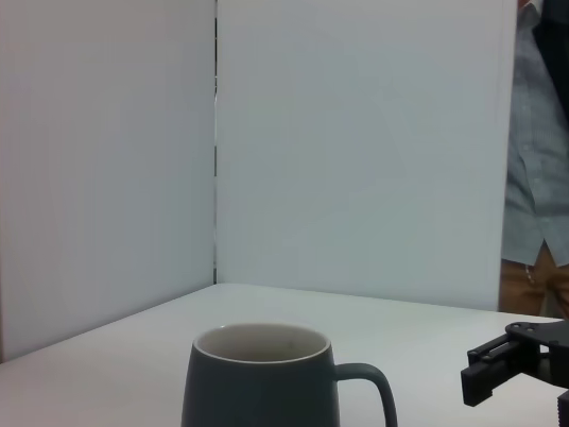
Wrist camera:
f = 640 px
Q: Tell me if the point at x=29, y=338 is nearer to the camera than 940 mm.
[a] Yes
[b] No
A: a
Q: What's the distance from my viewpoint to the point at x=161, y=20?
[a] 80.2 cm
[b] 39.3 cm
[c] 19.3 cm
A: a
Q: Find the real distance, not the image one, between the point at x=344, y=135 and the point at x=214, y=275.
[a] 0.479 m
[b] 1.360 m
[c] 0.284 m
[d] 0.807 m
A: c
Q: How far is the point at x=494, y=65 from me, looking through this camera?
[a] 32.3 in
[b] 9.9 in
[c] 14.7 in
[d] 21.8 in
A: a
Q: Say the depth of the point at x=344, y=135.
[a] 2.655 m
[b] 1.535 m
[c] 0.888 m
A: c
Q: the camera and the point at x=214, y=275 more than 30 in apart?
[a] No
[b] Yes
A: b
